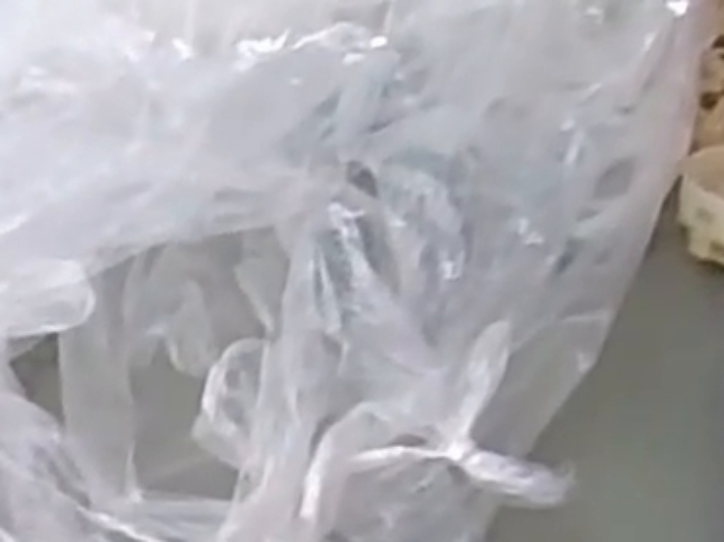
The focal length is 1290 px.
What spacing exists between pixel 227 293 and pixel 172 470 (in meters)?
0.068

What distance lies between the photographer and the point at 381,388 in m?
0.441

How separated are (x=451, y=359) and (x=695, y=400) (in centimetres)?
13.5

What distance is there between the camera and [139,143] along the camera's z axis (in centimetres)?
42.2

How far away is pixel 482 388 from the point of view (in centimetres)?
43.6

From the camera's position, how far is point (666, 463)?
1.704 ft

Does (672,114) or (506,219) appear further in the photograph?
(672,114)

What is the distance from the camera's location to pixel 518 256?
470mm

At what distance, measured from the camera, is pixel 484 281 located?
464 mm

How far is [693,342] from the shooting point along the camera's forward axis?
55.4cm

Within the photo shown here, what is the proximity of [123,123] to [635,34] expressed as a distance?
23.8 centimetres

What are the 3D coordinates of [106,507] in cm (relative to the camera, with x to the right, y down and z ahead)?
(-8.7, 8.1, 43.5)

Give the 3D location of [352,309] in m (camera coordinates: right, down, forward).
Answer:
(-0.004, 0.013, 0.437)

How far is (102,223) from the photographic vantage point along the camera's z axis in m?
0.412

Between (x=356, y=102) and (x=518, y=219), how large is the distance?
7.9 centimetres

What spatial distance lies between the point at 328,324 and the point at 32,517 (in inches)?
4.89

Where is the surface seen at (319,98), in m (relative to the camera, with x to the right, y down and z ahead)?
(-0.016, -0.065, 0.487)

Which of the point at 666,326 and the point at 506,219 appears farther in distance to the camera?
the point at 666,326

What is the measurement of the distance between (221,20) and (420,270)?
6.67 inches

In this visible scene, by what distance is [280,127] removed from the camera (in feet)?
1.553
